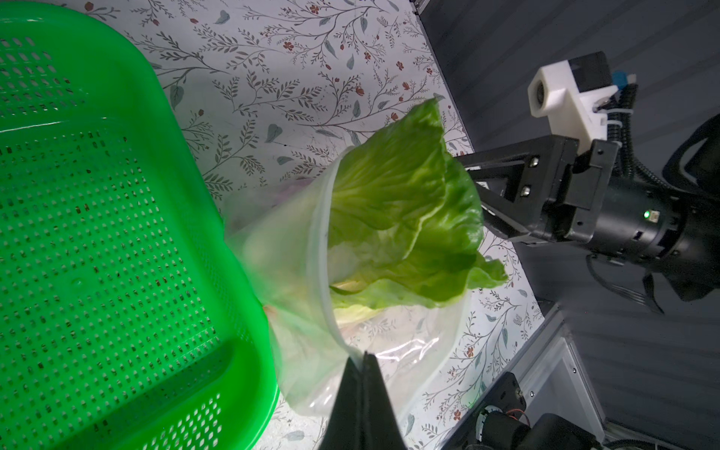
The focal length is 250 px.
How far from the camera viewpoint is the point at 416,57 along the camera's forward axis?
1.682 feet

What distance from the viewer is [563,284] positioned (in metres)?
0.550

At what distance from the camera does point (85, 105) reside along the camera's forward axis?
255mm

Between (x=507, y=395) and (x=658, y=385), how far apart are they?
30.0cm

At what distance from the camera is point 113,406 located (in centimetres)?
24.2

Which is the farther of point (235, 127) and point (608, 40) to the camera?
point (608, 40)

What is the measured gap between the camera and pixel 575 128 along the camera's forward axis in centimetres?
19.8

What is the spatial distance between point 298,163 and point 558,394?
2.171ft

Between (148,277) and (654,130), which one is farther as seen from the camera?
(654,130)

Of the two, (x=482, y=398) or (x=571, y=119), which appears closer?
(x=571, y=119)

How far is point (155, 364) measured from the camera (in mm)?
260

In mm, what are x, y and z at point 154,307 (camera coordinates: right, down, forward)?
(-218, 81, 267)

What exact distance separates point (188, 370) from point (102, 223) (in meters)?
0.169

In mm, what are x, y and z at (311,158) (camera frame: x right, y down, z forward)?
(-72, -93, 377)

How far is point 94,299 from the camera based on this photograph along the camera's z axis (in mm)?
249

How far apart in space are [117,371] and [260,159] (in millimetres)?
260

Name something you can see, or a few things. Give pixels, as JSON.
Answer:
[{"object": "zipper", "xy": [318, 241]}]

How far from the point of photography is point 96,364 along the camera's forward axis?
0.793 feet
